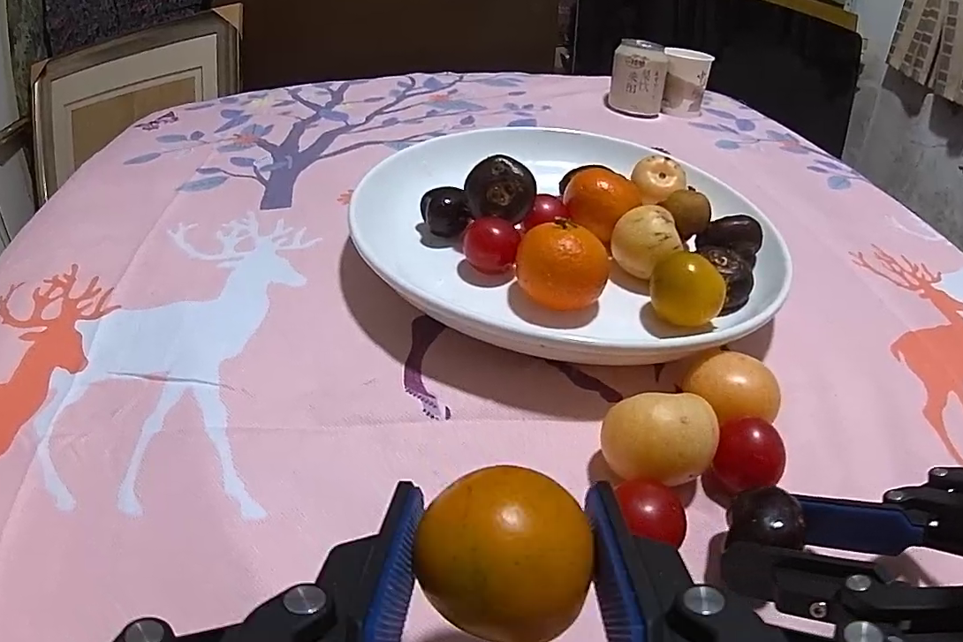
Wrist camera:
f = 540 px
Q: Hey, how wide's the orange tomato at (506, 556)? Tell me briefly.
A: Close to 3.6cm.
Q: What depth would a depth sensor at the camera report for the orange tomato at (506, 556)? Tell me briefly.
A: Depth: 9.4cm.
